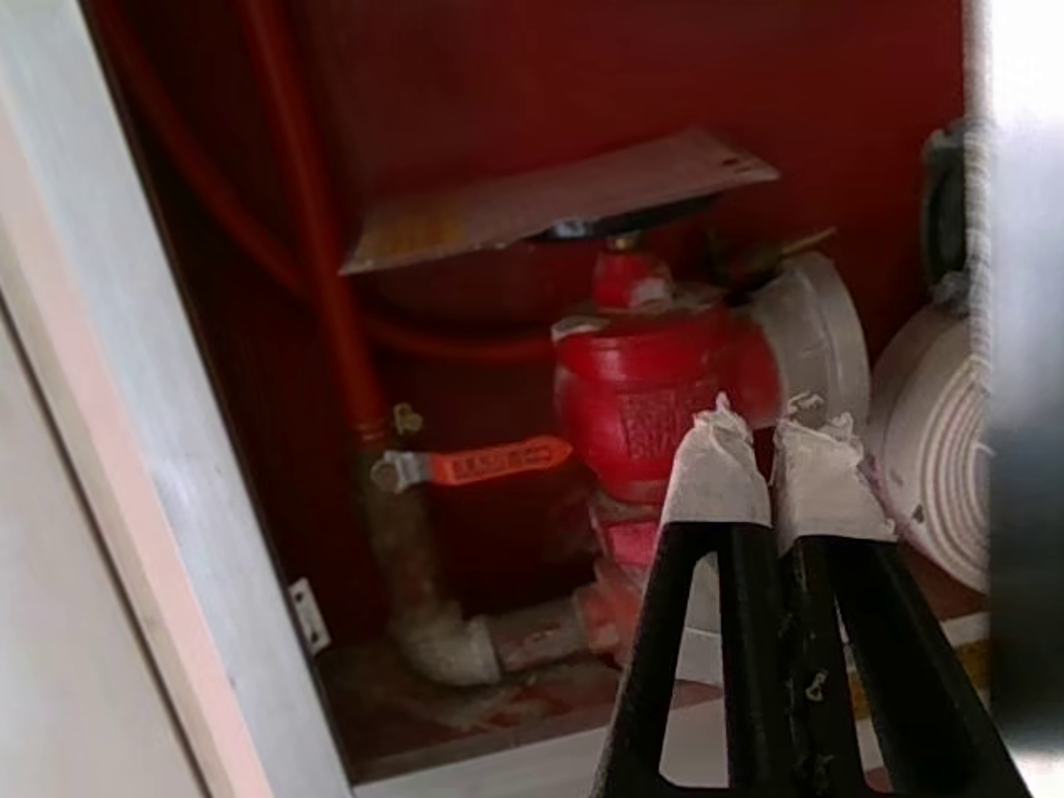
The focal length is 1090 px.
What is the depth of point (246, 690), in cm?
51.9
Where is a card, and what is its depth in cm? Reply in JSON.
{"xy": [554, 199], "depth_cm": 52.4}
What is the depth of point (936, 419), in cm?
58.3
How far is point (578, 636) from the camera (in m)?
0.63
